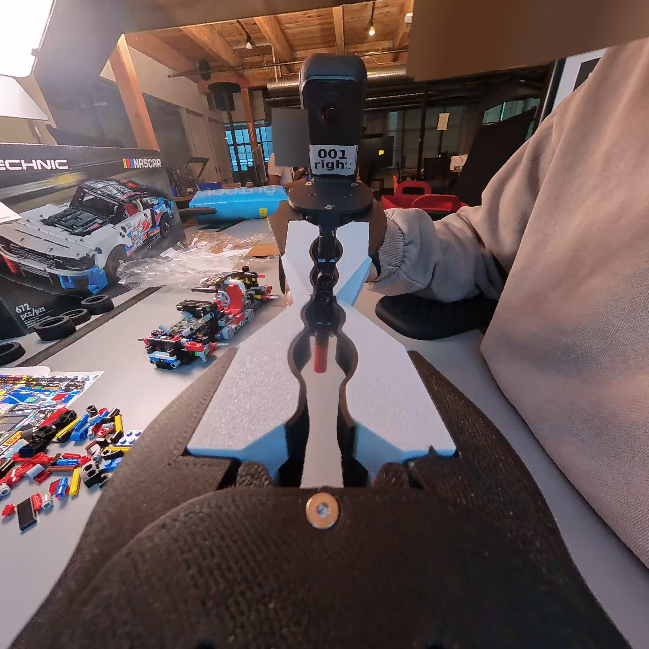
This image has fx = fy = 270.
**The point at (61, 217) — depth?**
0.457 m.

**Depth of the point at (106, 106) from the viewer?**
3.645 m.

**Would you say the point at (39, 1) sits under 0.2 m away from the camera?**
No.

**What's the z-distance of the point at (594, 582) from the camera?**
0.145 m.

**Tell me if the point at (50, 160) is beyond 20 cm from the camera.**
Yes.

